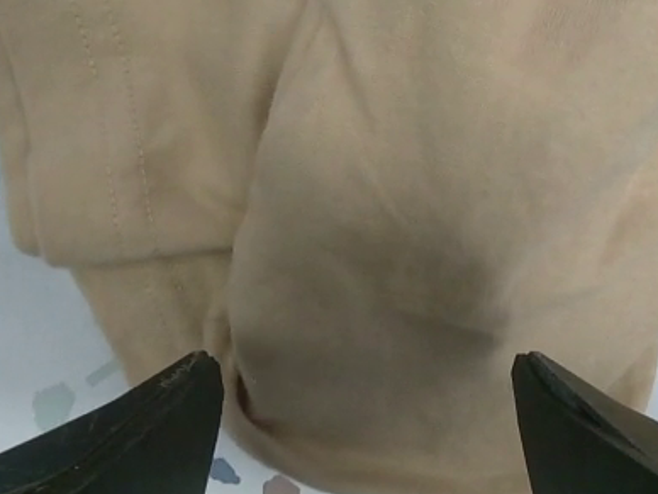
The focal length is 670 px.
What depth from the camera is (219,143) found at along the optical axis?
0.17 m

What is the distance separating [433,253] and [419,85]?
0.115ft

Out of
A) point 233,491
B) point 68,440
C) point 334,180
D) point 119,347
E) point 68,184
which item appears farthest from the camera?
point 233,491

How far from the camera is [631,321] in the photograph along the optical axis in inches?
6.81

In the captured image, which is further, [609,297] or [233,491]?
[233,491]

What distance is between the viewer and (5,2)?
0.491 feet

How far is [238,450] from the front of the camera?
197 millimetres

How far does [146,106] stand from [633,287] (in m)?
0.13

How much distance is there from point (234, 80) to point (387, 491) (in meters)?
0.12

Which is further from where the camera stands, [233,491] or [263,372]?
[233,491]

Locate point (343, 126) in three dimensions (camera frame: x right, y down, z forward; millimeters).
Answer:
(3, -23, 131)

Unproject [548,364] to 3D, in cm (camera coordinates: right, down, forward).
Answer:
(4.4, 2.4, 13.1)

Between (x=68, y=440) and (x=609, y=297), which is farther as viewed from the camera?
(x=609, y=297)

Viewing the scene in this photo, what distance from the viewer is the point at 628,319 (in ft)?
0.57

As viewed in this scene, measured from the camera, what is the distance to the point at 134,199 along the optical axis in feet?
0.54

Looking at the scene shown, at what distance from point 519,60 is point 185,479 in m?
0.10

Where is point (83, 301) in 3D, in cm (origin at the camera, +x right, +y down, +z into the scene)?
(-6.3, 1.4, 17.5)

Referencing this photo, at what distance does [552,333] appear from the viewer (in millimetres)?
168

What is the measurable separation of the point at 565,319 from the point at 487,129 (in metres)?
0.07

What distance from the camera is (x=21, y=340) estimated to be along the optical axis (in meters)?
0.17

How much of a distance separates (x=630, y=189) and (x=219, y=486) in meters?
0.14

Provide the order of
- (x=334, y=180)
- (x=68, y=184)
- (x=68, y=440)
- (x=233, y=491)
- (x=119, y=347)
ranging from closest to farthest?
(x=68, y=440), (x=334, y=180), (x=68, y=184), (x=119, y=347), (x=233, y=491)

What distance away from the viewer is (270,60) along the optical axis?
16.4 cm
